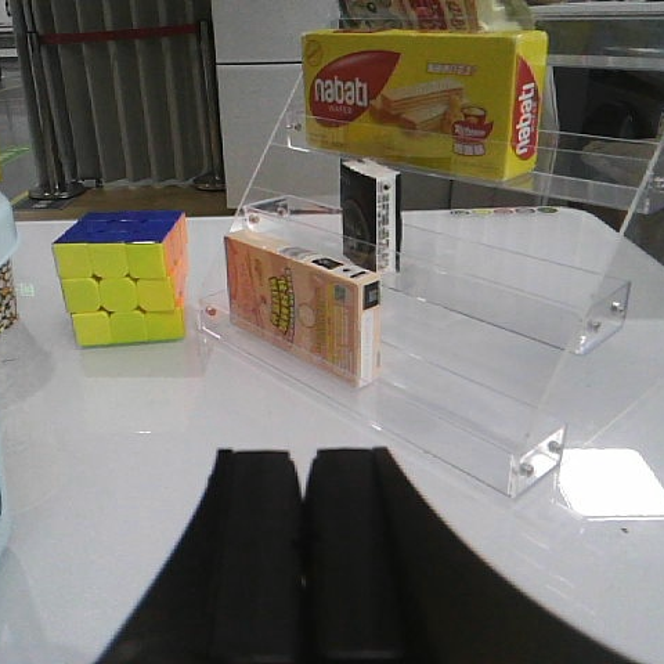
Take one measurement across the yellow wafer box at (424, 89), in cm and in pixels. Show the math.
Physical size ≈ 8.9 cm
Edge pixels: (424, 164), (425, 31)
Size in pixels = √((425 − 424)² + (164 − 31)²) = 133 px
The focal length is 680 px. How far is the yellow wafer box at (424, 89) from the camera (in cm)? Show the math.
Depth = focal length × physical size / size in pixels = 680 × 8.9 / 133 = 45.5 cm
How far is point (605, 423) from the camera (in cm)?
45.3
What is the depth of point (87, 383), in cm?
52.2
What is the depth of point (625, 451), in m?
0.424
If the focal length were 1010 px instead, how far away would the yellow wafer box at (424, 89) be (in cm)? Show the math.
Depth = focal length × physical size / size in pixels = 1010 × 8.9 / 133 = 67.6 cm
